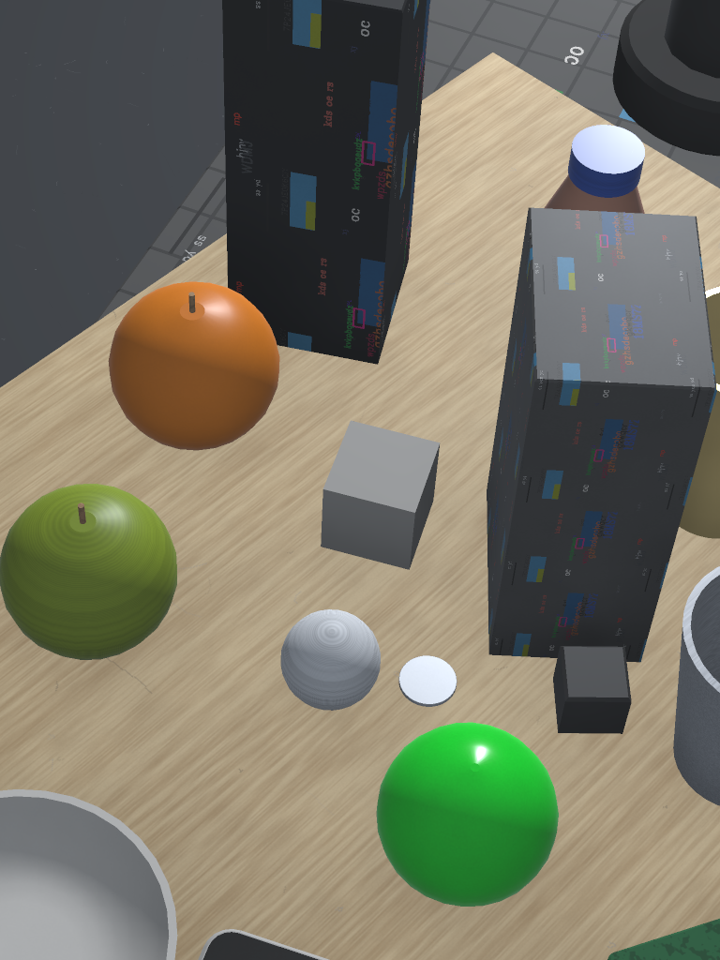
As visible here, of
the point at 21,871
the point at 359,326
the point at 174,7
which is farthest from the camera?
the point at 174,7

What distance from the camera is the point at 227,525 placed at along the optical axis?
0.816 m

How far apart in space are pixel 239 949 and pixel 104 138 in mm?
1536

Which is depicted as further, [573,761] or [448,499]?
[448,499]

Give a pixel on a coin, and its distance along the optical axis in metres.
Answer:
[427, 681], 0.767 metres

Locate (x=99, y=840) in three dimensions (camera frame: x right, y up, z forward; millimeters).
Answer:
(-96, -133, 699)

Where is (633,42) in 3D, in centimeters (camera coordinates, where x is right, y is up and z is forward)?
(14.2, 22.8, 98.4)

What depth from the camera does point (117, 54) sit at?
2191 mm

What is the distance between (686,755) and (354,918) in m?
0.143

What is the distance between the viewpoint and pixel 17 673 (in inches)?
30.08

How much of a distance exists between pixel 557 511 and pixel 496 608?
0.221ft

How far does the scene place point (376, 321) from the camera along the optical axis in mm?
856

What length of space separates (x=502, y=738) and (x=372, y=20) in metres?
0.279

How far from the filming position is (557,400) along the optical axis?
25.78 inches

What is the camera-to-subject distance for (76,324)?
191.8 cm

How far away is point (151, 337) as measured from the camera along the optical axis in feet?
2.613

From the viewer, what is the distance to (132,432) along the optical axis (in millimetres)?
847

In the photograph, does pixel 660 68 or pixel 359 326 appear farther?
pixel 660 68
